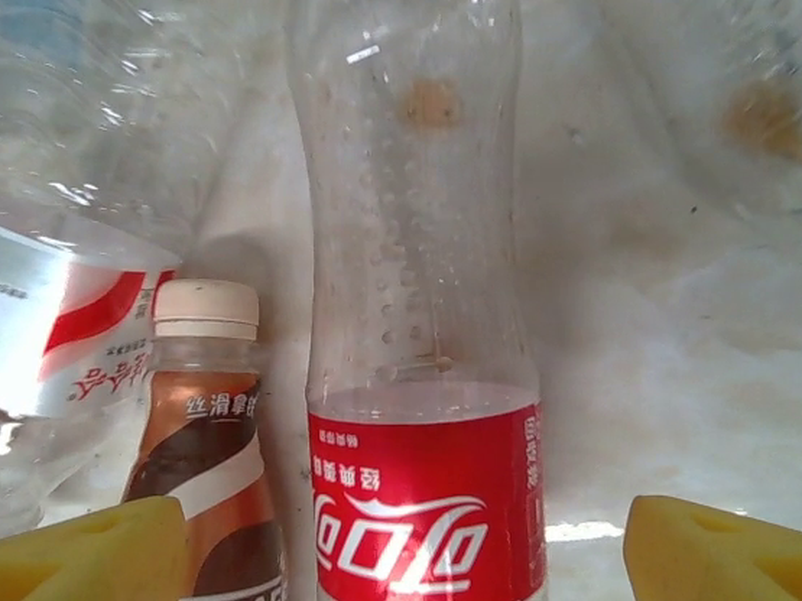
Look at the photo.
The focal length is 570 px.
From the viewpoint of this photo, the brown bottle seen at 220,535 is 6 inches away.
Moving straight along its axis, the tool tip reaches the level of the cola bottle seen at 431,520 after 1 inch.
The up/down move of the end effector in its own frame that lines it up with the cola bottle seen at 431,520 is 1 inch down.
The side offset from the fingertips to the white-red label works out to 4 inches left.
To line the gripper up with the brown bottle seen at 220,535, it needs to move 2 inches left.
